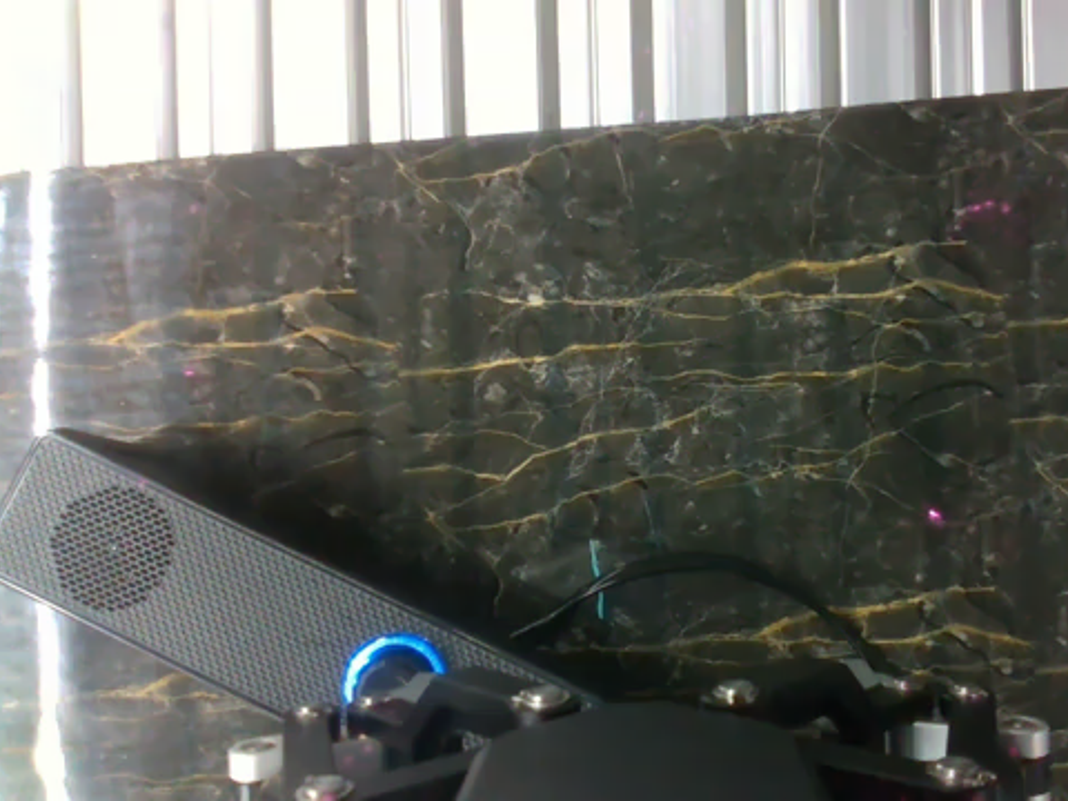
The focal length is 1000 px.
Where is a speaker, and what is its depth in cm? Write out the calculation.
Pixel: (101, 544)
Endpoints: (245, 699), (312, 564)
Size in the image = sqrt((312 - 245)^2 + (699 - 564)^2) = 151 px
Actual size ≈ 5.3 cm
Depth = focal length * actual size / size in the image = 1000 * 5.3 / 151 = 35.1 cm
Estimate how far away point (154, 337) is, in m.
0.421
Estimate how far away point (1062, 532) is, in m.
0.429
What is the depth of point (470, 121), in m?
0.426
